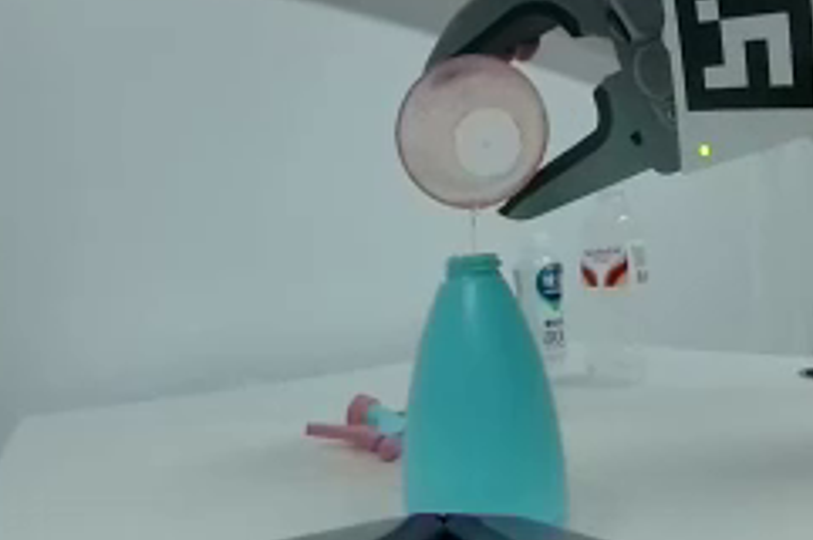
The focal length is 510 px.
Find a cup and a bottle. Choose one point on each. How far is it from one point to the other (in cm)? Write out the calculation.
Cup: at (467, 129), depth ≈ 25.9 cm
Bottle: at (480, 396), depth ≈ 21.9 cm
Gap across the image ≈ 12.8 cm
Depth gap = 25.9 - 21.9 = 4.0 cm
Distance = √(gap across the image² + depth gap²) = √(12.8² + 4.0²) = 13.4 cm
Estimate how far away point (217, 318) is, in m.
0.63
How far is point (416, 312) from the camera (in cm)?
80.8
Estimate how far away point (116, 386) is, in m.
0.55
